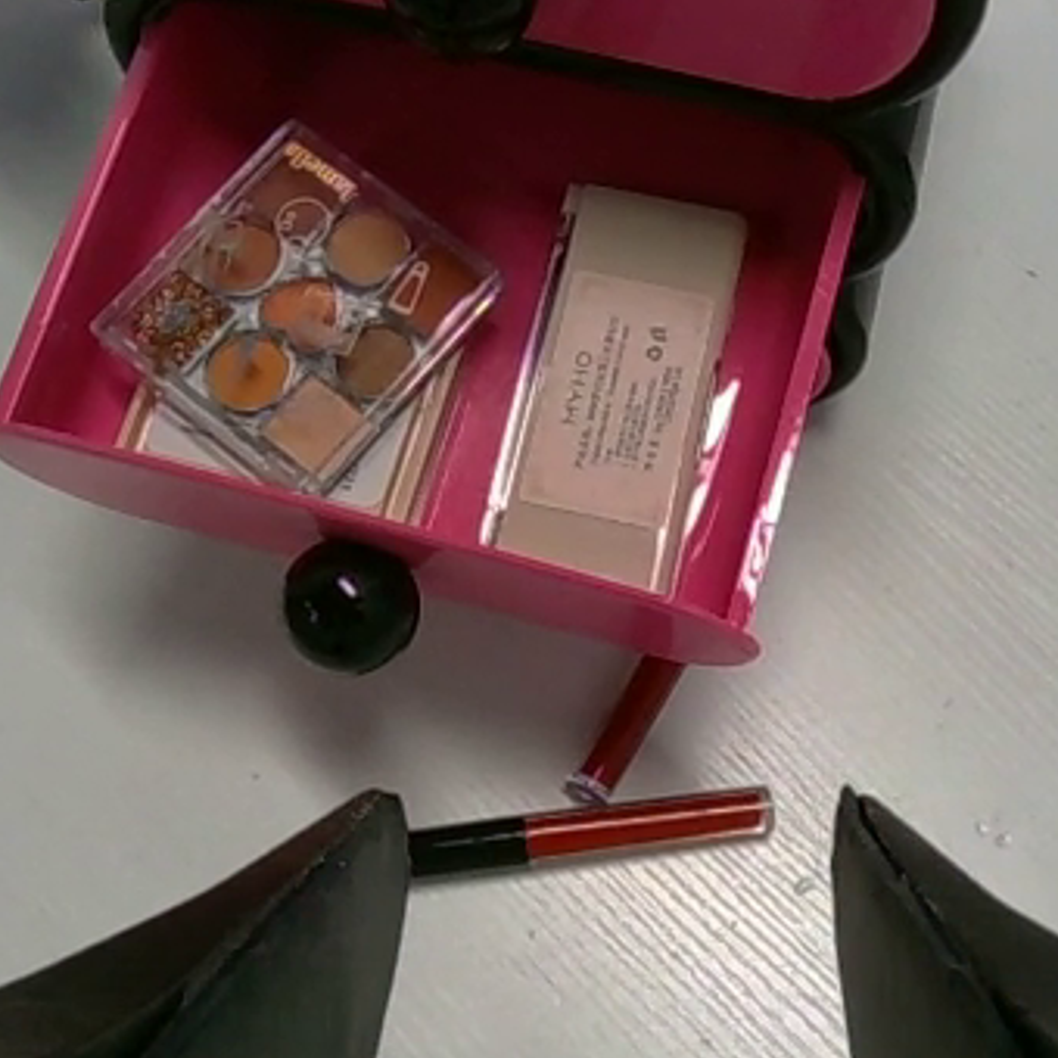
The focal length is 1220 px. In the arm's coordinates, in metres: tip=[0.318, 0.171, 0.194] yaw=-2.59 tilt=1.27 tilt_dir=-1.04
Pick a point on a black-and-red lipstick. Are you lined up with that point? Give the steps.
Black-and-red lipstick: pixel (592, 832)
Where the gripper would land, going straight down: (604, 1006)
Error right in the image ~ -0.004 m
Error up in the image ~ 0.043 m
Image right, in the arm's axes = (cos(yaw), sin(yaw)) = (cos(-2.59), sin(-2.59)) = (-0.852, -0.524)
Image up, in the arm's axes = (-sin(yaw), cos(yaw)) = (0.524, -0.852)
Move = error right * image right + error up * image up = -0.004 * (-0.852, -0.524) + 0.043 * (0.524, -0.852) = (0.026, -0.035) m
New position = tip + move = (0.318, 0.171) + (0.026, -0.035) = (0.344, 0.136) m
Length of the move = sqrt(0.026**2 + (-0.035)**2) = 0.044 m
Lined up (within 0.02 m)? 0.044 >= 0.02, so no
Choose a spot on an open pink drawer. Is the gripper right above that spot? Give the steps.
Open pink drawer: pixel (452, 564)
Where the gripper would land, going straight down: (604, 1006)
Error right in the image ~ -0.036 m
Error up in the image ~ 0.083 m
Image right, in the arm's axes = (cos(yaw), sin(yaw)) = (cos(-2.59), sin(-2.59)) = (-0.852, -0.524)
Image up, in the arm's axes = (-sin(yaw), cos(yaw)) = (0.524, -0.852)
Move = error right * image right + error up * image up = -0.036 * (-0.852, -0.524) + 0.083 * (0.524, -0.852) = (0.074, -0.052) m
New position = tip + move = (0.318, 0.171) + (0.074, -0.052) = (0.392, 0.119) m
Length of the move = sqrt(0.074**2 + (-0.052)**2) = 0.090 m
Lined up (within 0.02 m)? 0.090 >= 0.02, so no
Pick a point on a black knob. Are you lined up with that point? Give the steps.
Black knob: pixel (350, 608)
Where the gripper would land, going straight down: (604, 1006)
Error right in the image ~ -0.056 m
Error up in the image ~ 0.071 m
Image right, in the arm's axes = (cos(yaw), sin(yaw)) = (cos(-2.59), sin(-2.59)) = (-0.852, -0.524)
Image up, in the arm's axes = (-sin(yaw), cos(yaw)) = (0.524, -0.852)
Move = error right * image right + error up * image up = -0.056 * (-0.852, -0.524) + 0.071 * (0.524, -0.852) = (0.085, -0.031) m
New position = tip + move = (0.318, 0.171) + (0.085, -0.031) = (0.403, 0.140) m
Length of the move = sqrt(0.085**2 + (-0.031)**2) = 0.090 m
Lined up (within 0.02 m)? 0.090 >= 0.02, so no
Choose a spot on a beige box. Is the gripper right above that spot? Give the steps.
Beige box: pixel (614, 381)
Where the gripper would land, going straight down: (604, 1006)
Error right in the image ~ -0.002 m
Error up in the image ~ 0.135 m
Image right, in the arm's axes = (cos(yaw), sin(yaw)) = (cos(-2.59), sin(-2.59)) = (-0.852, -0.524)
Image up, in the arm's axes = (-sin(yaw), cos(yaw)) = (0.524, -0.852)
Move = error right * image right + error up * image up = -0.002 * (-0.852, -0.524) + 0.135 * (0.524, -0.852) = (0.072, -0.114) m
New position = tip + move = (0.318, 0.171) + (0.072, -0.114) = (0.390, 0.057) m
Length of the move = sqrt(0.072**2 + (-0.114)**2) = 0.135 m
Lined up (within 0.02 m)? 0.135 >= 0.02, so no
